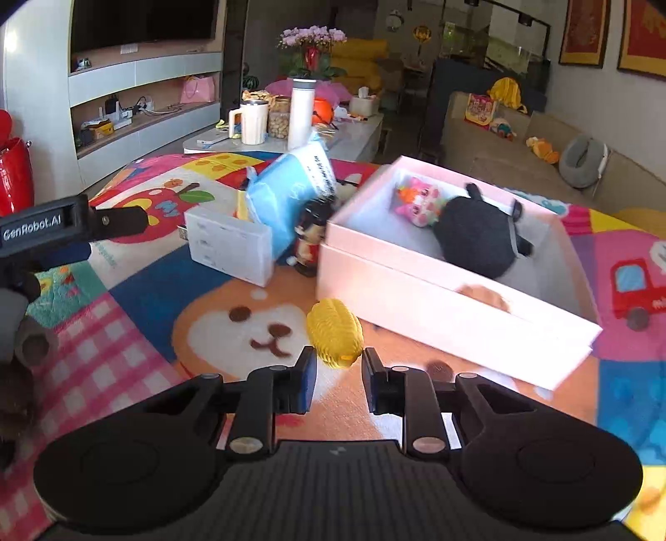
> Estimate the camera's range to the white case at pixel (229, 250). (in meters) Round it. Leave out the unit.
0.23
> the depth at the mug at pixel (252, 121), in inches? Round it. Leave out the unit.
33
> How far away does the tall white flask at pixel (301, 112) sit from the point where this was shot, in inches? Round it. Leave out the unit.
31
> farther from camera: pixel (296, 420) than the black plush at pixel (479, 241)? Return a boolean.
false
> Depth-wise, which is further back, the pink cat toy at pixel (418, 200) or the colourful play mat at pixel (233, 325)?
pink cat toy
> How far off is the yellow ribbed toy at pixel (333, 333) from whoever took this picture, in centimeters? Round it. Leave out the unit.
13
